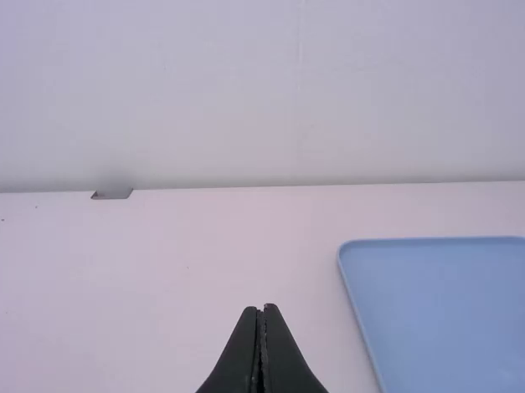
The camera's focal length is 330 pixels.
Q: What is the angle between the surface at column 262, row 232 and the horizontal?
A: 0 deg.
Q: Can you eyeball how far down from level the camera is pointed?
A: 30 deg.
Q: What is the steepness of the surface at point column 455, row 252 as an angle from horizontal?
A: 1 deg.
